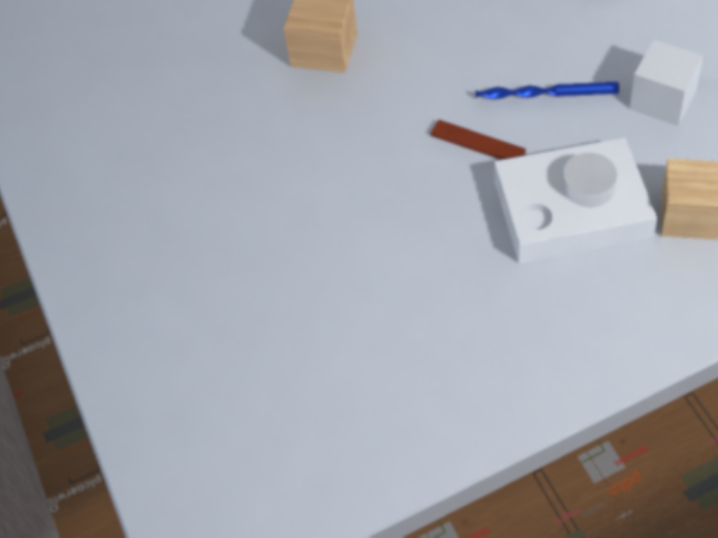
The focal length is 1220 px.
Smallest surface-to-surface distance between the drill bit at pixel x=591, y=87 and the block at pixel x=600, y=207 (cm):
6
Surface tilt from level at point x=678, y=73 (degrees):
0
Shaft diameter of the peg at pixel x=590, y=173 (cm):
4
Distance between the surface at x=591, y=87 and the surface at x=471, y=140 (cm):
11
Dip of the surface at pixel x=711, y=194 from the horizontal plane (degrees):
0
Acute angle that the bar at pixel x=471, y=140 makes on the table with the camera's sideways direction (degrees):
27
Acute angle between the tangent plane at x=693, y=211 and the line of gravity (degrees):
2
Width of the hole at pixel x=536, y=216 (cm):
2
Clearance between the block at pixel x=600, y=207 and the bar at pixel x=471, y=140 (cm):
1
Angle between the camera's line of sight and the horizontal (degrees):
56
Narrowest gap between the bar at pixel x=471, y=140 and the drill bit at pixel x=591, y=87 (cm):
3
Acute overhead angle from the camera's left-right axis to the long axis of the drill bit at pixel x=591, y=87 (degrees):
0
